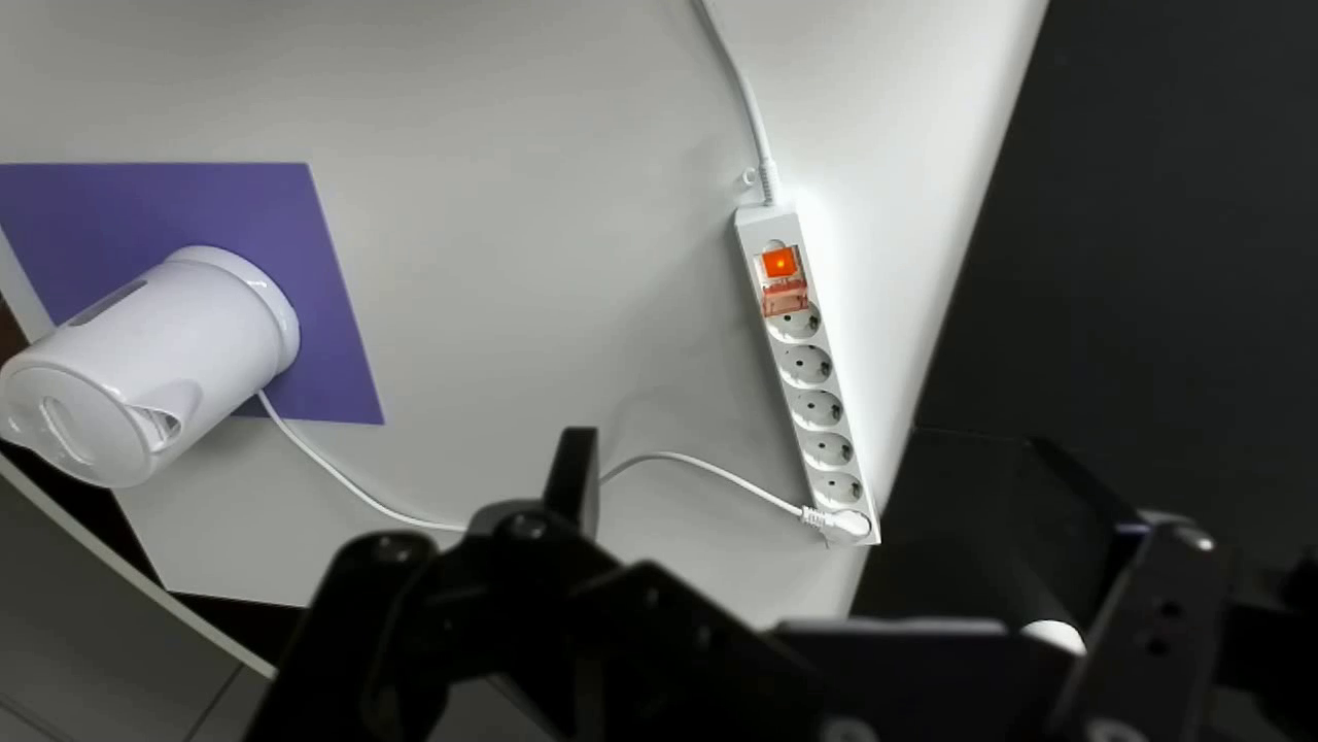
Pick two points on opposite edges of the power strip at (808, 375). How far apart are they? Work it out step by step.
Real span ≈ 4.5 cm
Edges: (780, 383), (835, 368)
Span in pixels = √((835 − 780)² + (383 − 368)²) = 57 px
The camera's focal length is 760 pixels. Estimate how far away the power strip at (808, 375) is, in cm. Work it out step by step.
Depth = focal length × real span / span in pixels = 760 × 4.5 / 57 = 60.0 cm
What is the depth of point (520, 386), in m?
0.70
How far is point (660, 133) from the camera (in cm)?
55.0
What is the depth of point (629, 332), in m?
0.65
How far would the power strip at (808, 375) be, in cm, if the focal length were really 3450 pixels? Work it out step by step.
Depth = focal length × real span / span in pixels = 3450 × 4.5 / 57 = 272.4 cm
